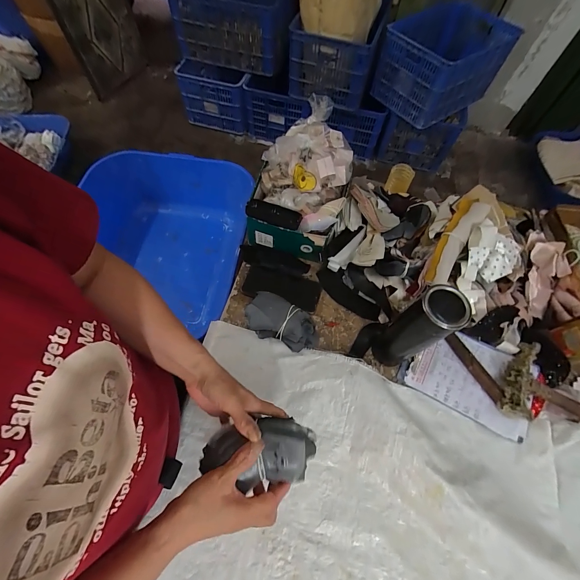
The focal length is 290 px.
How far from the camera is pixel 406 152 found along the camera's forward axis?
1830mm

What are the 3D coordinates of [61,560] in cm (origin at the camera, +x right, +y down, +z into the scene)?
(-14.5, 17.1, 18.2)

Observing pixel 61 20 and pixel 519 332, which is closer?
pixel 519 332

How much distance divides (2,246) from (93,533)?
0.703 feet

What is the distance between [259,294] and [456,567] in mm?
523

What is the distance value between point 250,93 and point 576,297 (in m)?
1.72

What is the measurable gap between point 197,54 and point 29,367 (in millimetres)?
1946

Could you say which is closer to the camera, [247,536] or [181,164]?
[247,536]

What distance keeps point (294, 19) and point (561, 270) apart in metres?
1.55

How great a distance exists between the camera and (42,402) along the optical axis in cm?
17.1

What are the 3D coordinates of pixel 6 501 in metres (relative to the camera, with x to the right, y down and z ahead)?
(-0.151, 0.113, 0.154)

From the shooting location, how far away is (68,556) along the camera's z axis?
18.8 centimetres

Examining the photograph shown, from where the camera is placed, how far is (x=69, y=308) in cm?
19.6

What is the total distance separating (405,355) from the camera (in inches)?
19.88

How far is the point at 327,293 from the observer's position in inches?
24.67

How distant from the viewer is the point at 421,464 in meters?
0.46

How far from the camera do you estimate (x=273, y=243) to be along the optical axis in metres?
0.64

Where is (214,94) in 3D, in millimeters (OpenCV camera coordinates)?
(-441, -1135, 1670)

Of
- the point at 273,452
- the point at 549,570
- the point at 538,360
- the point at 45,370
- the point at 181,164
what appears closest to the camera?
the point at 45,370

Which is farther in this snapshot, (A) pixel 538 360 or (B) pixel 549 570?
(A) pixel 538 360

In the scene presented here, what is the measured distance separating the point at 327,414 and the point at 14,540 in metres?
0.42

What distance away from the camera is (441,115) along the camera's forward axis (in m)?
1.63

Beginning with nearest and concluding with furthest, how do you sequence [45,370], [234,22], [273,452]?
1. [45,370]
2. [273,452]
3. [234,22]
